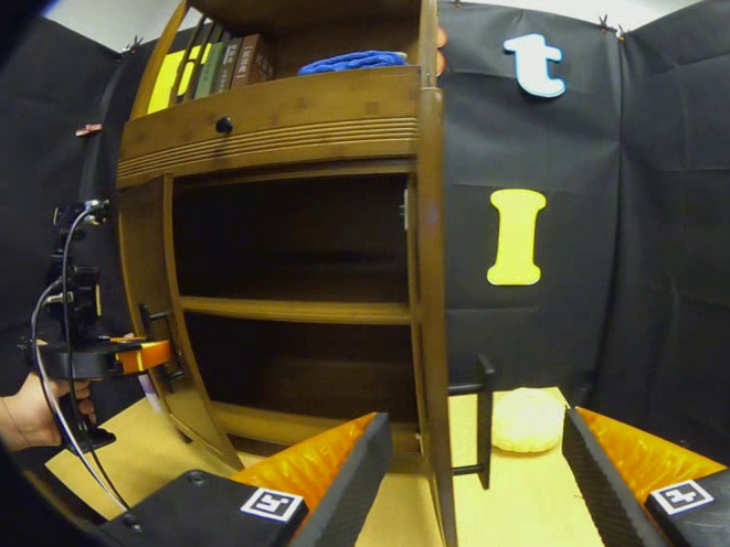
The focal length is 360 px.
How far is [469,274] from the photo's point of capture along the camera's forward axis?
1.03 metres

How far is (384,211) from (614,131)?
86.4cm

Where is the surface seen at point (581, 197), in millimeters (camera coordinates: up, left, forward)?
(277, -675, 941)

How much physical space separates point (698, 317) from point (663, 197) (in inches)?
16.49

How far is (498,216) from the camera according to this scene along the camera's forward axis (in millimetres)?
986

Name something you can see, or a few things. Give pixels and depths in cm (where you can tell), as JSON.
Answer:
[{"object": "worktop", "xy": [489, 537]}, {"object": "shelf", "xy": [296, 309], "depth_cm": 53.1}]

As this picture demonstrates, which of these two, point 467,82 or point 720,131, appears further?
point 467,82

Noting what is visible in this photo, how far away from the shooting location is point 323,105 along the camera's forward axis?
1.426ft

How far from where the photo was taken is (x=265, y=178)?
48.2 cm

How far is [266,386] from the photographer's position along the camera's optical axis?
2.669 feet

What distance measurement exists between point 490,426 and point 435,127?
23.1cm

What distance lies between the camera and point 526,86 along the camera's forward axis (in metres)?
0.88

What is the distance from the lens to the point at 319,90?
43.3cm

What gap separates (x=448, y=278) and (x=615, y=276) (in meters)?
0.58

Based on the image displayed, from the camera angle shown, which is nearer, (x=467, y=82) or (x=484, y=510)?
(x=484, y=510)

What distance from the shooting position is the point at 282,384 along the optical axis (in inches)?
32.29

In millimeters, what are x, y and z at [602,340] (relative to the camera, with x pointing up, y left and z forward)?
(-288, -825, 1028)

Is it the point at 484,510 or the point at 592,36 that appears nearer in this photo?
the point at 484,510
